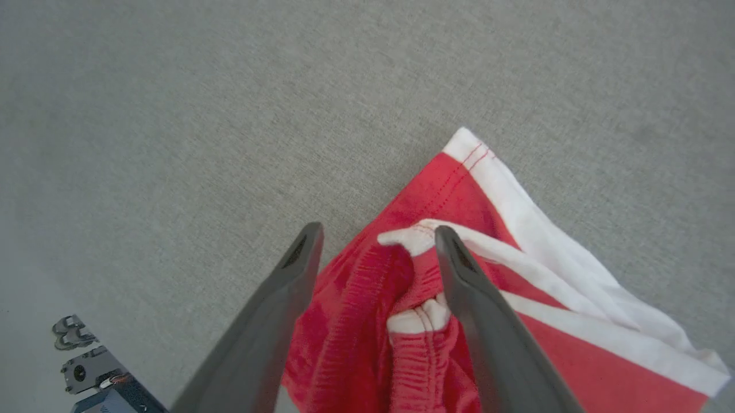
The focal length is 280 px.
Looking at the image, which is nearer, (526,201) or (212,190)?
(526,201)

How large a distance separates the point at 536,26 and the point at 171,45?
223 mm

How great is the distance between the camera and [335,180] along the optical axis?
0.16 metres

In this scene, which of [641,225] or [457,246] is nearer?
[457,246]

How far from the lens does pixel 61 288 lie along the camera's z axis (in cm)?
19.5

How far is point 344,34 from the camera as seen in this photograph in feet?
0.54

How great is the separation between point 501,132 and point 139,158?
21.9cm

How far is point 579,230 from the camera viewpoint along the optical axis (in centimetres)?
13.8

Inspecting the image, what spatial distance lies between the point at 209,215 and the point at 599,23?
24.7 centimetres

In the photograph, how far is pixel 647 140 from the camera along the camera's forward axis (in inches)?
5.50

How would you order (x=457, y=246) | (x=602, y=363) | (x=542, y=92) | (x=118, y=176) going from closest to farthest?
(x=457, y=246) → (x=602, y=363) → (x=542, y=92) → (x=118, y=176)

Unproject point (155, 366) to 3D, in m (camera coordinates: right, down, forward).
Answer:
(-0.137, 0.104, 0.178)

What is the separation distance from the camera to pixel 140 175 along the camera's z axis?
17.9cm

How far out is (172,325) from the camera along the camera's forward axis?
0.571 ft

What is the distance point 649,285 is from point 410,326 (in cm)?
11.8

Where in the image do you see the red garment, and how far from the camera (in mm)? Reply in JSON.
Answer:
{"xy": [448, 190], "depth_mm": 137}

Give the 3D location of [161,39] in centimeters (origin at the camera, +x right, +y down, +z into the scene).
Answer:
(-13.7, -11.0, 18.3)

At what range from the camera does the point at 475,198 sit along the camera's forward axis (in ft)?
0.45
